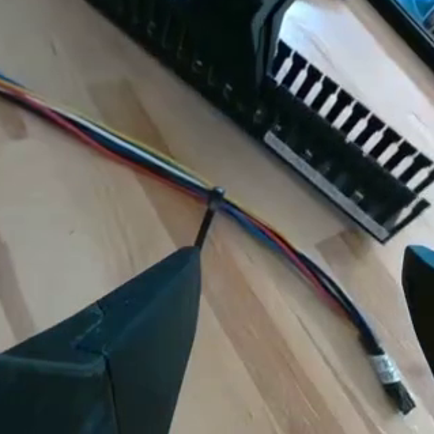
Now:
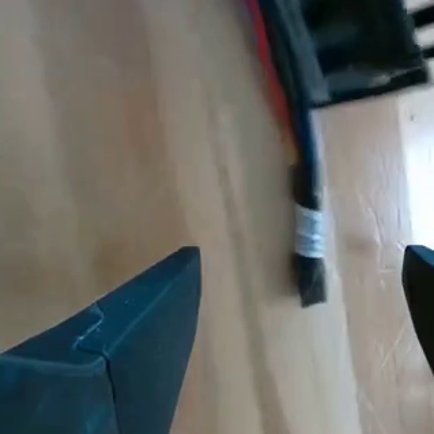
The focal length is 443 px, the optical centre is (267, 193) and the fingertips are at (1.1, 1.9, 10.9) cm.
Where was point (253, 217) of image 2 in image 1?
[350, 373]
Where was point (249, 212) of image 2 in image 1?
[347, 372]
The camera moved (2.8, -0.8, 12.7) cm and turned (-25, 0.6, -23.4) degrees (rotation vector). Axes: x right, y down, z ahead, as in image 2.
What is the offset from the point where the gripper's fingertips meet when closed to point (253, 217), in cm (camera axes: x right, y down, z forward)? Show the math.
Match in image 1: (350, 373)
Lens distortion: small
With the camera's turn undone = (350, 373) rotated by (25, -0.6, 23.4) degrees = (304, 191)
Disparity in x = 304 − 253 = 51 px
Pixels from centre = 304 − 267 = 37 px
Depth = (focal length × move right − pixels from centre × move ahead) / disparity = (443 × 2.8 − 37 × 12.7) / 51 = (1240.4 − 469.9) / 51 = 770.5 / 51 = 15.1 cm
Right of the camera = (x − centre x) × depth / focal length = (253 − 267) × 15.1 / 443 = -0.5 cm
Down from the camera = (y − centre y) × depth / focal length = (217 − 193) × 15.1 / 443 = 0.8 cm
From the fingertips = (right, down, depth) − fingertips = (-0.5, 0.8, 15.1) − (1.1, 1.9, 10.9) = (-1.6, -1.1, 4.2) cm
Between the fingers? no
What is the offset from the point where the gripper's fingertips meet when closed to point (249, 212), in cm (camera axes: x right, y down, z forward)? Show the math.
Match in image 1: (347, 372)
Lens distortion: small
With the camera's turn undone = (347, 372) rotated by (25, -0.6, 23.4) degrees = (302, 189)
Disparity in x = 302 − 249 = 53 px
Pixels from centre = 302 − 267 = 35 px
Depth = (focal length × move right − pixels from centre × move ahead) / disparity = (443 × 2.8 − 35 × 12.7) / 53 = (1240.4 − 444.5) / 53 = 795.9 / 53 = 15.0 cm
Right of the camera = (x − centre x) × depth / focal length = (249 − 267) × 15.0 / 443 = -0.6 cm
Down from the camera = (y − centre y) × depth / focal length = (212 − 193) × 15.0 / 443 = 0.6 cm
From the fingertips = (right, down, depth) − fingertips = (-0.6, 0.6, 15.0) − (1.1, 1.9, 10.9) = (-1.7, -1.3, 4.1) cm
Between the fingers? no
